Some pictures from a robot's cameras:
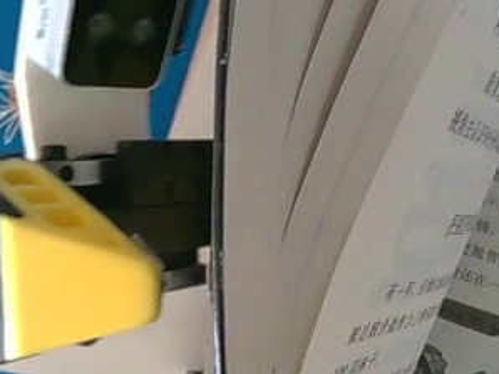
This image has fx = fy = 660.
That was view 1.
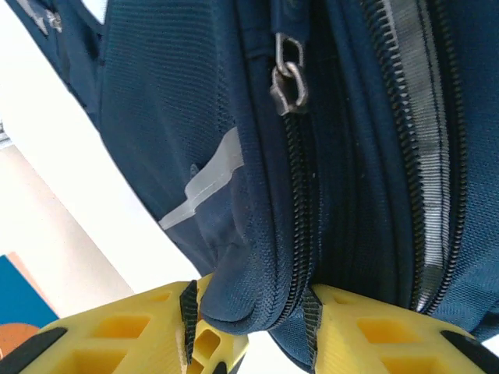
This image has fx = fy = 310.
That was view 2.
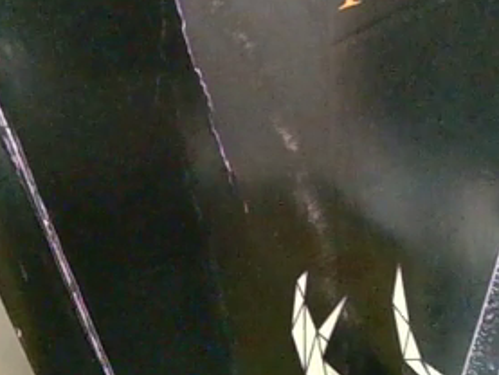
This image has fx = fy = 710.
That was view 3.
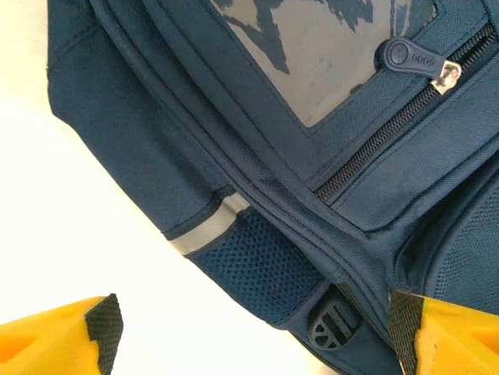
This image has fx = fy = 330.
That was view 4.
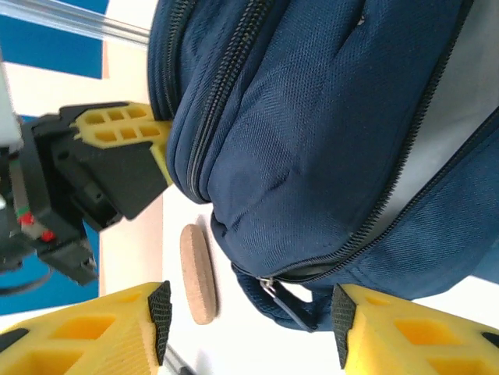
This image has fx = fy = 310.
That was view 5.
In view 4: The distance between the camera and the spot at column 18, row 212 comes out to sixteen centimetres.
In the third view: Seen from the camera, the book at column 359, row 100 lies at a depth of eight centimetres.
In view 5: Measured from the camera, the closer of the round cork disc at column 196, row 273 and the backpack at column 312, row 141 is the backpack.
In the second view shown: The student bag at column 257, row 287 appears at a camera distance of nine centimetres.
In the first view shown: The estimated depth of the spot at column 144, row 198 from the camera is twenty-four centimetres.
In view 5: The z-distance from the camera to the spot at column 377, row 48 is ten centimetres.
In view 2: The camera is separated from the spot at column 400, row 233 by eight centimetres.
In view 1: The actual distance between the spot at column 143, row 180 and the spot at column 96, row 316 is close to nine centimetres.
